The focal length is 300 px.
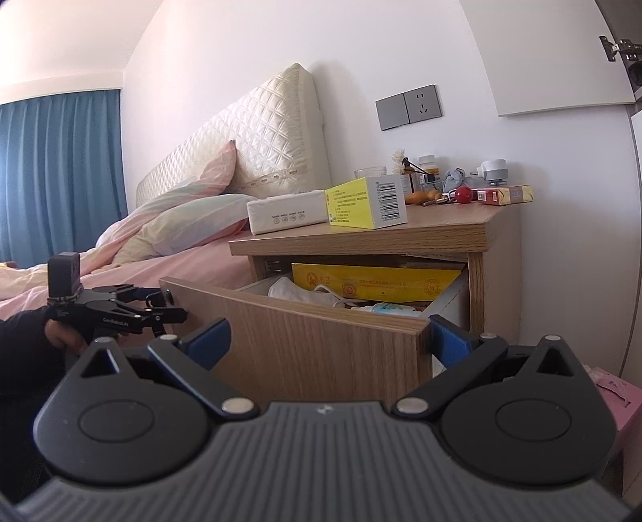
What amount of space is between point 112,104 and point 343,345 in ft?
11.95

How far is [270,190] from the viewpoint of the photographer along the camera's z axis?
32.85 inches

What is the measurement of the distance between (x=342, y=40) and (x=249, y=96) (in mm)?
348

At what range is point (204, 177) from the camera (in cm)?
88.7

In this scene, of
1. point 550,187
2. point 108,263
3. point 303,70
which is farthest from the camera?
point 303,70

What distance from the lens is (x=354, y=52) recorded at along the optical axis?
2.329 feet

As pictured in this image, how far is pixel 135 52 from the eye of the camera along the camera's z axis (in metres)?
1.96

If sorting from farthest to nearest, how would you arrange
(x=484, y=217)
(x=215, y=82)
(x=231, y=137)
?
(x=215, y=82), (x=231, y=137), (x=484, y=217)

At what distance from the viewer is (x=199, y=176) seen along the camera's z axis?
3.174ft

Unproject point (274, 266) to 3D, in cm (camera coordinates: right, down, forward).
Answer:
(-8.6, 3.0, 50.1)

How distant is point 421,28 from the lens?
57.0 centimetres

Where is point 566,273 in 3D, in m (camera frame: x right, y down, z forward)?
(0.534, 0.056, 0.500)

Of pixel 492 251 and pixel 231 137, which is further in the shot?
pixel 231 137

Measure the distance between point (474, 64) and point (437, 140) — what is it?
0.700 feet

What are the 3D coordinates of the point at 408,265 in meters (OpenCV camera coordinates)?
(0.107, 0.021, 0.375)

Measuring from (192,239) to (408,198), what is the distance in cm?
47.2

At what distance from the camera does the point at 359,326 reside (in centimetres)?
12.6

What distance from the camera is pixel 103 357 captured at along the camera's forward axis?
67 mm

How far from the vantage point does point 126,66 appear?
2.21 metres

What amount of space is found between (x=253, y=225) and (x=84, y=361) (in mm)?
434

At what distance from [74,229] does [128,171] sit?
0.81 metres

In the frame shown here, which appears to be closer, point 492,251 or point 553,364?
point 553,364
